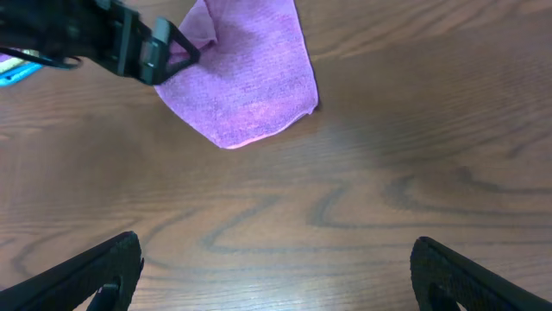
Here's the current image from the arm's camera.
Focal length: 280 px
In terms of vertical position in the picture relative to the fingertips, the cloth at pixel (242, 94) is further up.
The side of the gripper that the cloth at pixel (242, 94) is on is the left.
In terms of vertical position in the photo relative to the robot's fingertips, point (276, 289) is further down.
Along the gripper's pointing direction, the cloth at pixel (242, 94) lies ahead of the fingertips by 0.329 metres.
